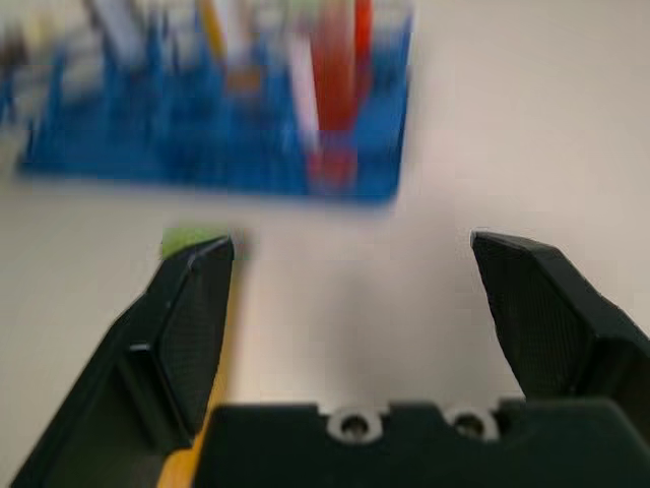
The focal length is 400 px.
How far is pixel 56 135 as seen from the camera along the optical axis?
0.234m

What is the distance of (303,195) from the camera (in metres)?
0.216

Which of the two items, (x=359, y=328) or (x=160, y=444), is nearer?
(x=160, y=444)

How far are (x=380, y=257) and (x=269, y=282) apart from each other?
0.056 metres

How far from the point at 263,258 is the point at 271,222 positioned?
24 millimetres

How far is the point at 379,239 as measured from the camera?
206 millimetres

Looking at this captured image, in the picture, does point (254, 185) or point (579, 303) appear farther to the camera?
point (254, 185)

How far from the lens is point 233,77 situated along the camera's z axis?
0.237m

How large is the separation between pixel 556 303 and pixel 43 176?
0.958 feet

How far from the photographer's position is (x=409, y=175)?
0.229m

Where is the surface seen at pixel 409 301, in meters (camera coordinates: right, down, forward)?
(0.041, 0.027, 0.183)

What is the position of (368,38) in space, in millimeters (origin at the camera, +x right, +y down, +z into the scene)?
(25, -109, 214)

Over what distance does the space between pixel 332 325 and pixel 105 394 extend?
13.2 cm

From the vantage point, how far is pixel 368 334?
177 millimetres

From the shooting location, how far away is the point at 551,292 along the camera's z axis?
0.231 ft

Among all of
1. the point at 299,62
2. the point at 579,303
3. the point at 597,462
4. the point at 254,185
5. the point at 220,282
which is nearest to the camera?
the point at 597,462

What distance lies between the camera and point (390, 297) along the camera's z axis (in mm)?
186

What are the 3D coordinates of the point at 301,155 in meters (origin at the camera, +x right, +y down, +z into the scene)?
(-0.010, -0.045, 0.208)

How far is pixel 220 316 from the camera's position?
0.292 feet

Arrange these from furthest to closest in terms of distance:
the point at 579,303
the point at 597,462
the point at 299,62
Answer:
the point at 299,62, the point at 579,303, the point at 597,462

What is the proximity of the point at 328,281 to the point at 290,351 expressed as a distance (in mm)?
38

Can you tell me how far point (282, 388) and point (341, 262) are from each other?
66mm
